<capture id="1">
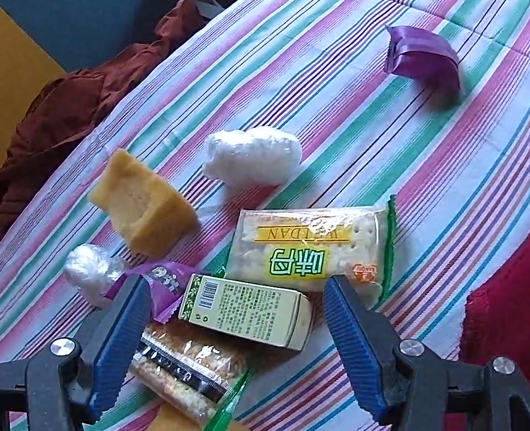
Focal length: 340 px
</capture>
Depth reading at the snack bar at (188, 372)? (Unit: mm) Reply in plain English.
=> The snack bar at (188, 372) lies at roughly 172 millimetres from the camera.
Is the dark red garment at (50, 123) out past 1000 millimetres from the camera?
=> No.
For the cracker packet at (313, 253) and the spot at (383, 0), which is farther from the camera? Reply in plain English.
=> Depth comparison of the cracker packet at (313, 253) and the spot at (383, 0): the farther is the spot at (383, 0).
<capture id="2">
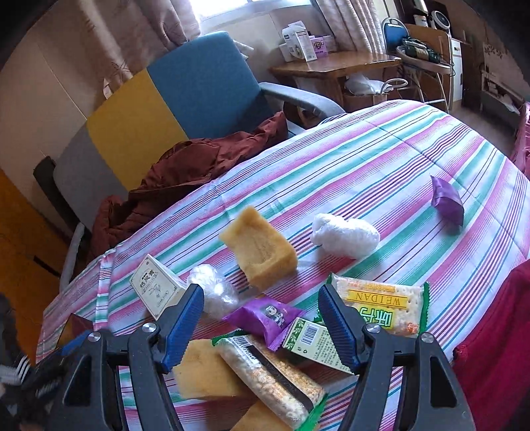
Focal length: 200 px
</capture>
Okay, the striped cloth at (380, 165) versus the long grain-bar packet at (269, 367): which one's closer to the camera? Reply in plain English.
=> The nearer to the camera, of the striped cloth at (380, 165) and the long grain-bar packet at (269, 367), is the long grain-bar packet.
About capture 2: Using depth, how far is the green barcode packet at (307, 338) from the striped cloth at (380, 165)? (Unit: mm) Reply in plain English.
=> The 3D distance between the green barcode packet at (307, 338) and the striped cloth at (380, 165) comes to 257 millimetres.
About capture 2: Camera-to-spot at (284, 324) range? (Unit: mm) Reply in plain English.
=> Measured from the camera, the spot at (284, 324) is 164 millimetres away.
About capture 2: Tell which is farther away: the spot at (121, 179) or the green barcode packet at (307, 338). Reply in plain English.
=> Ranking the spot at (121, 179) and the green barcode packet at (307, 338) by depth, the farther comes out as the spot at (121, 179).
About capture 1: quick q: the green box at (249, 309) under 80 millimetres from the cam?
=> No.
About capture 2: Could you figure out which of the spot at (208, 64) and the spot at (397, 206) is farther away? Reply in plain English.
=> Between the spot at (208, 64) and the spot at (397, 206), the one lying at greater depth is the spot at (208, 64).
